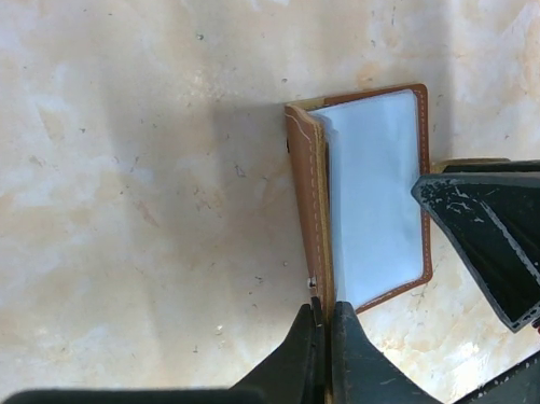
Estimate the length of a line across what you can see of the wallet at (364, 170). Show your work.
Real size ≈ 10.7 cm
Edge pixels: (353, 92), (384, 301)
Size in the image = √((384 − 353)² + (301 − 92)²) = 211 px
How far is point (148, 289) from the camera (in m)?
0.17
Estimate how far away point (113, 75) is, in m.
0.15
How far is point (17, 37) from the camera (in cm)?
13.4
